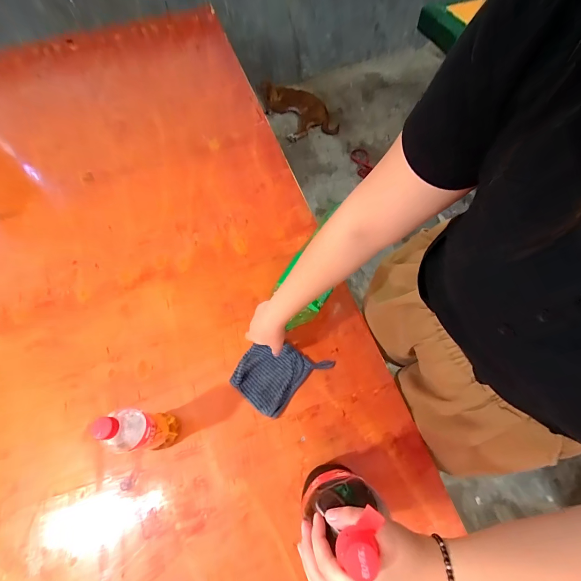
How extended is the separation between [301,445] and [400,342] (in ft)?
0.895

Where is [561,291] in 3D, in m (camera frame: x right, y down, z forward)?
(0.231, 0.001, 0.260)

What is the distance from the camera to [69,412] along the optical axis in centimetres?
61.8

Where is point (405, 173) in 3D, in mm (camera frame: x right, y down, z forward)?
(118, -120, 312)

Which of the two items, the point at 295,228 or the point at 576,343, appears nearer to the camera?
the point at 576,343

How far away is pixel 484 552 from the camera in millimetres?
283

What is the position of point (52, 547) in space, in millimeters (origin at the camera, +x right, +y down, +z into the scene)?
(-415, 447, 530)

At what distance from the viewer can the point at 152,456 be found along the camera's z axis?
590mm

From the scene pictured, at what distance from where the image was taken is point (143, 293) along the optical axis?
0.727m

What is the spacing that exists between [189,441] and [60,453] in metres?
0.250

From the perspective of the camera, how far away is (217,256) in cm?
77.2

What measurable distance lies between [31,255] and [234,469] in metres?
0.743

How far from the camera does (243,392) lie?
2.019 feet

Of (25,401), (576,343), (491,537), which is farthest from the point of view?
(25,401)

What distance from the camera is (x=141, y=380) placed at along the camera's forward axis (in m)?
0.648

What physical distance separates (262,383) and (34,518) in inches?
18.43

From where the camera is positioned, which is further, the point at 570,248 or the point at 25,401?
the point at 25,401

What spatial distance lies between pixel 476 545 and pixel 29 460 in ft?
2.458

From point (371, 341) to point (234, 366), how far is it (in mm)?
302

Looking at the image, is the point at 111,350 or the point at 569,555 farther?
the point at 111,350

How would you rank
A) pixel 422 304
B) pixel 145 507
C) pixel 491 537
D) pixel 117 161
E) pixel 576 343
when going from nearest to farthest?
1. pixel 576 343
2. pixel 491 537
3. pixel 422 304
4. pixel 145 507
5. pixel 117 161

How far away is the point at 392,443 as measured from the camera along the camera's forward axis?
0.574 m

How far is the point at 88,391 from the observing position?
0.633m
